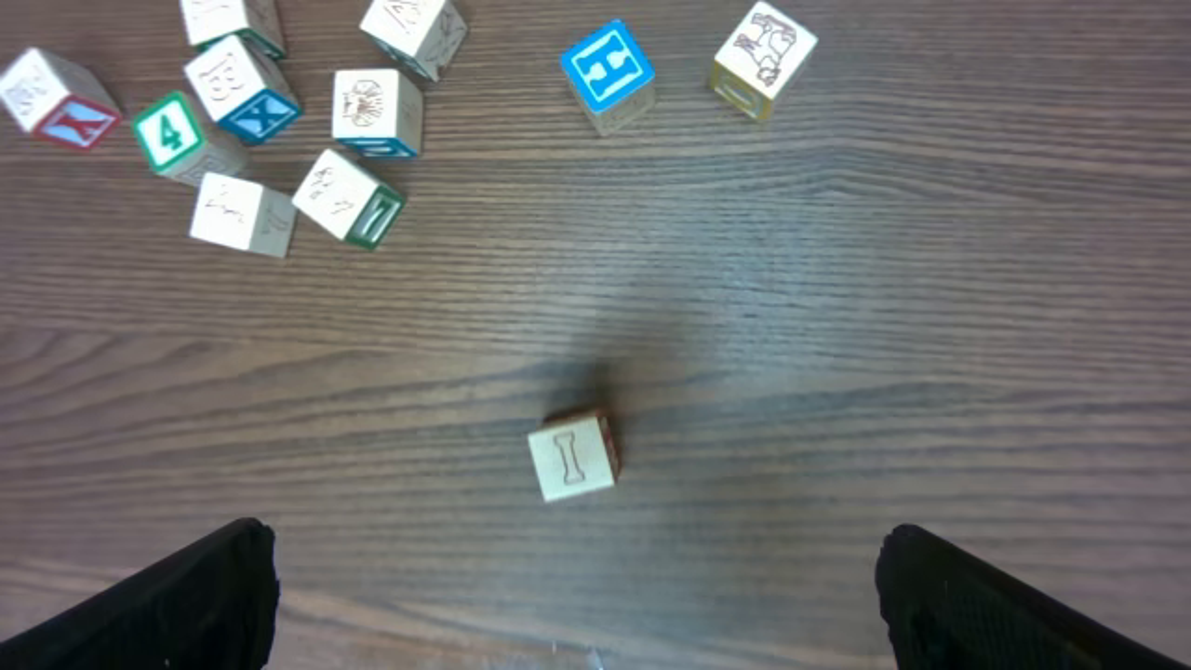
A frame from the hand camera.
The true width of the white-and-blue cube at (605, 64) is 3.1 cm.
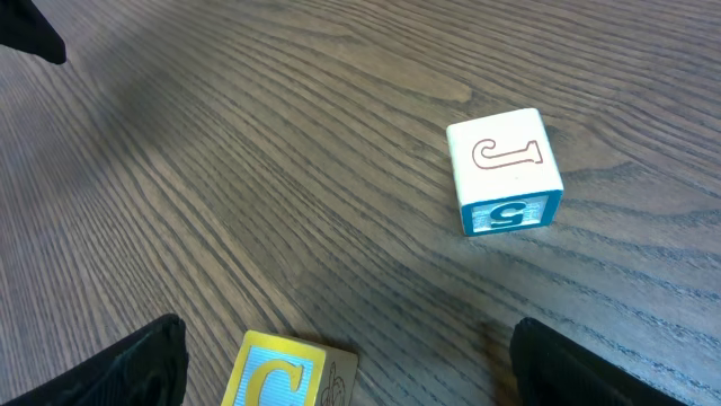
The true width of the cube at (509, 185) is 3.0 cm.
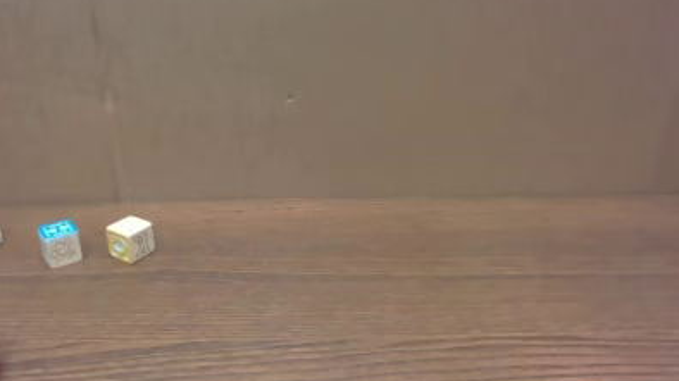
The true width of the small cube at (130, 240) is 4.2 cm.
